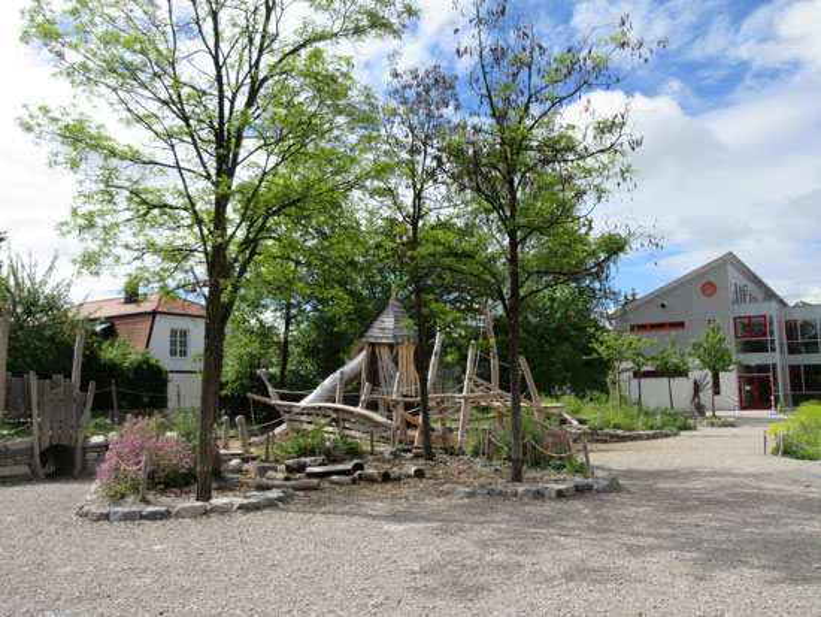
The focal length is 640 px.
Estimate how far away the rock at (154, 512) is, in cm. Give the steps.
Endpoints: (141, 513), (170, 513)
Real size ~ 35.9 cm
Size in pixels = 170 - 141 = 29 px
Distance from the camera = focal length * real size / size in pixels = 640 * 35.9 / 29 = 792.3 cm
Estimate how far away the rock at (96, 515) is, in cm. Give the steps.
Endpoints: (83, 515), (109, 514)
Real size ~ 32.4 cm
Size in pixels = sqrt((109 - 83)**2 + (515 - 514)**2) = 26 px
Distance from the camera = focal length * real size / size in pixels = 640 * 32.4 / 26 = 797.5 cm
